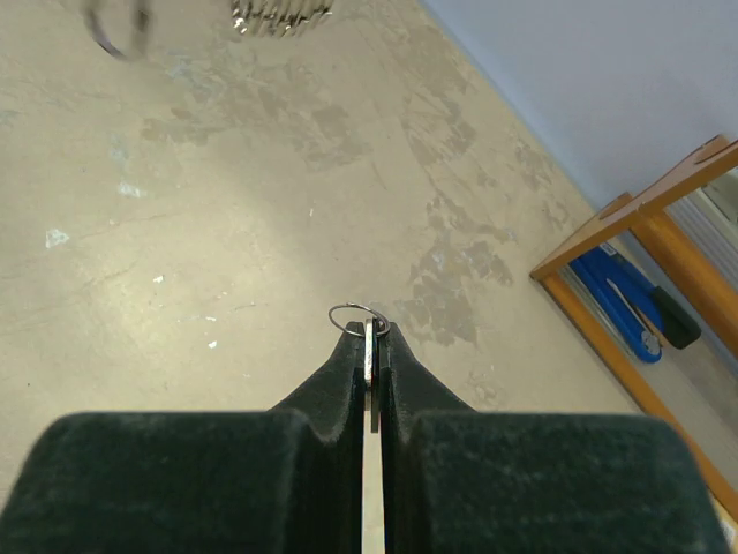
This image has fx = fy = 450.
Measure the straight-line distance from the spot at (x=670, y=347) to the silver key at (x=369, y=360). 55.2 cm
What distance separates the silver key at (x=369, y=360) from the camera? 10.9 cm
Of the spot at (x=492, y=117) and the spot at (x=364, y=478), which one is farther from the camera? The spot at (x=492, y=117)
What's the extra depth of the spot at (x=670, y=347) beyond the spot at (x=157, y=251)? 14.6 cm
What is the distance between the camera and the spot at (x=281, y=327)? 39.6 cm
